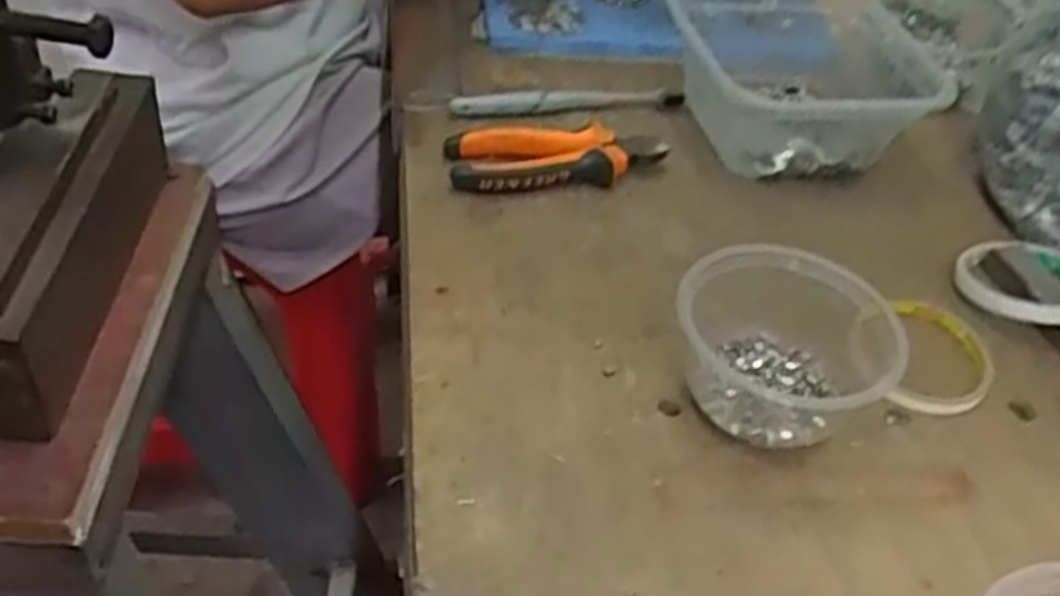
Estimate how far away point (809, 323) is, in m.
0.487
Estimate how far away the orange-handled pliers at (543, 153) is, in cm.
67.3
